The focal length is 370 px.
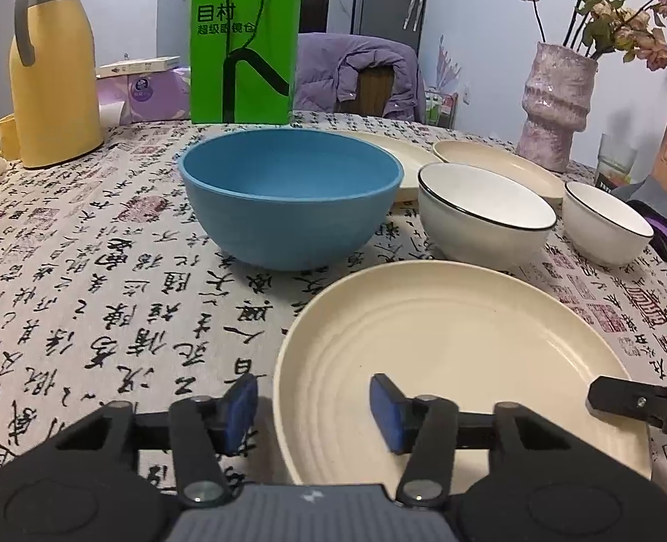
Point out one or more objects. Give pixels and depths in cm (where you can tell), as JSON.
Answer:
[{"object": "deep blue bowl", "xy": [291, 196]}, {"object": "white black-rimmed bowl", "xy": [487, 211]}, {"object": "calligraphy-printed cloth", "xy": [66, 277], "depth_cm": 22.8}]

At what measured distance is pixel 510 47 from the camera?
1327 millimetres

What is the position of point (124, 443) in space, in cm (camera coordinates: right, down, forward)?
(-4.7, 3.9, 6.8)

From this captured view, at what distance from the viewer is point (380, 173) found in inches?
10.59

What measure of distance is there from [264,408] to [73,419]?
0.10m

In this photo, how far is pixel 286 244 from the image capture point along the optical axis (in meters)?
0.21

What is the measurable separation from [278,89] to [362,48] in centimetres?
75.9

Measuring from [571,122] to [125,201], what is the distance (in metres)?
0.71

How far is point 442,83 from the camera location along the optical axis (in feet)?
7.16

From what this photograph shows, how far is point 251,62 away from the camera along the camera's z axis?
0.54 meters

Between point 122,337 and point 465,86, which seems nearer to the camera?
point 122,337

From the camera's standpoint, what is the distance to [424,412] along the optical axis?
101 millimetres

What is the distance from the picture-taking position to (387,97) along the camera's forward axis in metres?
1.19

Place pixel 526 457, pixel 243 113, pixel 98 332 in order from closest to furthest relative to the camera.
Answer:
pixel 526 457
pixel 98 332
pixel 243 113

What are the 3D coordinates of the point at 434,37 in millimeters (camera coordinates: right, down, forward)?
(762, -1727, 2301)

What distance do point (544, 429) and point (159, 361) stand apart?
7.10 inches

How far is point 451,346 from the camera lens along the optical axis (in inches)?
7.89

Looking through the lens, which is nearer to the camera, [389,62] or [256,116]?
[256,116]
